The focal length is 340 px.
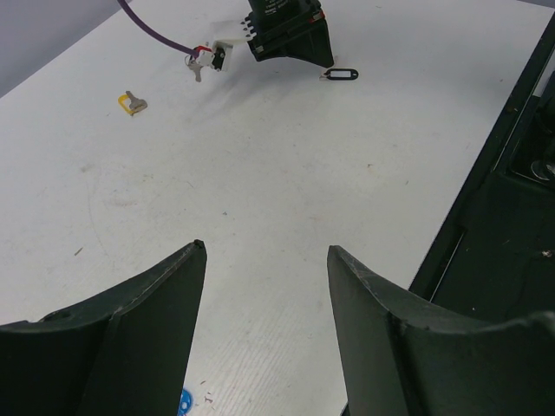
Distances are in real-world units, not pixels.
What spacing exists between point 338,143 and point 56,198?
1.260 feet

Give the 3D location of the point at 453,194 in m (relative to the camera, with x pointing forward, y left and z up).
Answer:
(0.398, -0.209, 0.020)

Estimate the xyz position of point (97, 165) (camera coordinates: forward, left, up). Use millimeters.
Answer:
(475, 250, 66)

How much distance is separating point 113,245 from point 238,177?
17.5 centimetres

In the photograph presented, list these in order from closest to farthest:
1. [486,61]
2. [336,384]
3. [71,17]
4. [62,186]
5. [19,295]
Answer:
[336,384] < [19,295] < [62,186] < [486,61] < [71,17]

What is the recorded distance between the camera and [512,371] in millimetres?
37

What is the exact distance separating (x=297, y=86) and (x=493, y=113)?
0.889 ft

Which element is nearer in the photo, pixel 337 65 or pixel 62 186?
pixel 62 186

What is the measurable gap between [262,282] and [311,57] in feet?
1.021

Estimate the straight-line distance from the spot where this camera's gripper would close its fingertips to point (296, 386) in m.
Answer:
0.226

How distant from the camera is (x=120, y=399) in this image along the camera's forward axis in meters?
0.074

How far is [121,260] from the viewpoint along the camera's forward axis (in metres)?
0.399

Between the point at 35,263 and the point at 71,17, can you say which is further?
the point at 71,17

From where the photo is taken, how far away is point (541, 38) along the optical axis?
1.661 feet

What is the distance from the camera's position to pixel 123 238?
41.4cm

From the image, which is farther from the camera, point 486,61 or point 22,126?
point 22,126

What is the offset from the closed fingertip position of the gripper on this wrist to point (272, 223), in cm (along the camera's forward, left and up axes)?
(25.4, -0.2, 0.4)

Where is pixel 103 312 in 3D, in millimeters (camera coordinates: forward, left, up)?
(75, 38, -22)

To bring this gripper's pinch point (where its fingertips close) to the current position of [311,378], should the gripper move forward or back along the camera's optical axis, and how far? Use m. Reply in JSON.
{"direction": "forward", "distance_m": 0.171}

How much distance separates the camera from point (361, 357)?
0.089 meters

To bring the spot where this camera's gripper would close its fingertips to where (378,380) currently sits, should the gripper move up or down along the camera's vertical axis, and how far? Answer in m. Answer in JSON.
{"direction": "down", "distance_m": 0.020}

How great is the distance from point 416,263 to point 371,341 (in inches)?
12.33

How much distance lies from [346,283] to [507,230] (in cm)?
34.9

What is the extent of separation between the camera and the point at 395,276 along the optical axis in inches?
14.14

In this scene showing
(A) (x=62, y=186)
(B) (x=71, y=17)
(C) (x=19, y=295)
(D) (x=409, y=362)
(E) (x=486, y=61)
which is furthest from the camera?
(B) (x=71, y=17)

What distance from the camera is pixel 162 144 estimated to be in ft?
1.580

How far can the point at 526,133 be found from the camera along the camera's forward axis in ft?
1.375
